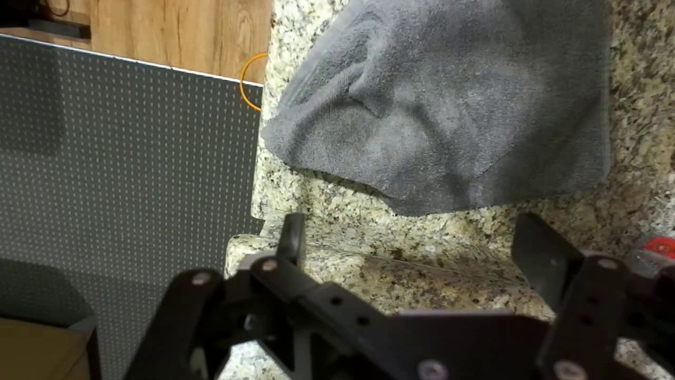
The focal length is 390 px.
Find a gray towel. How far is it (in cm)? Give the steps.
Location: (448, 116)
Edges: (279, 107), (607, 107)
Apparent span = 607 − 279 = 328 px
Real span ≈ 38.2 cm
Depth = focal length × real span / apparent span = 390 × 38.2 / 328 = 45.4 cm
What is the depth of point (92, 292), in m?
1.66
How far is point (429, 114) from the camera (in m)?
0.42
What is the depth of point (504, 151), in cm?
45.8
